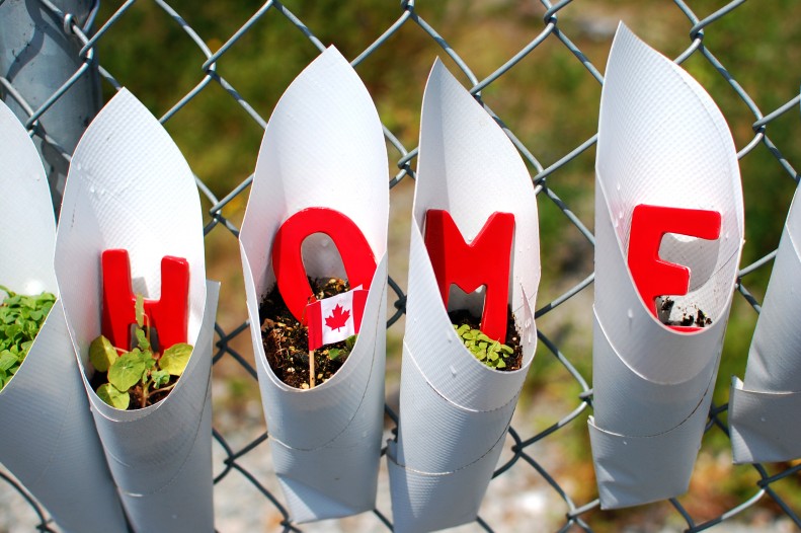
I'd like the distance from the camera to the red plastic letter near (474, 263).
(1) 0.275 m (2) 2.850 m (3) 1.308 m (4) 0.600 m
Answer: (4)
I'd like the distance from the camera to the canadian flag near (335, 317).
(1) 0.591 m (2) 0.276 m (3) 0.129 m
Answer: (1)
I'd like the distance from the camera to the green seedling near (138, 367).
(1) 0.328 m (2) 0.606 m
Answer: (2)
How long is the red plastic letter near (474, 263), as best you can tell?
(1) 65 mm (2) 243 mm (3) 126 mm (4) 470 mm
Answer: (1)
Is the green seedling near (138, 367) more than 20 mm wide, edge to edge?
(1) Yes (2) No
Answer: (1)
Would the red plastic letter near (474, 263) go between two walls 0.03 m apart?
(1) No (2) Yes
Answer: (1)
